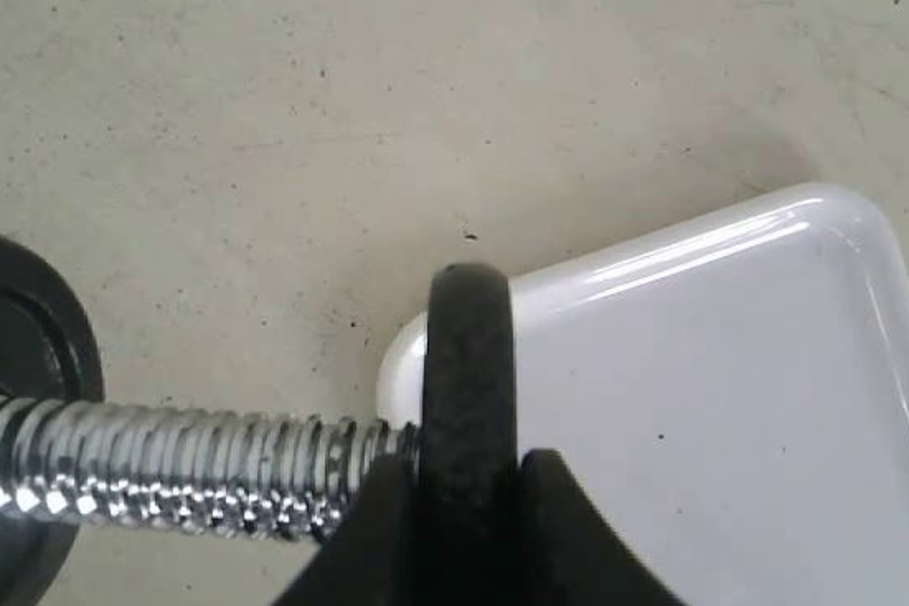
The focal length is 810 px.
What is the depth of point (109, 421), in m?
0.159
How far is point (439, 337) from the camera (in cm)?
10.7
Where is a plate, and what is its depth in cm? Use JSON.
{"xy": [466, 411], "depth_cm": 10.2}
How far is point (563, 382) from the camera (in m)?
0.284
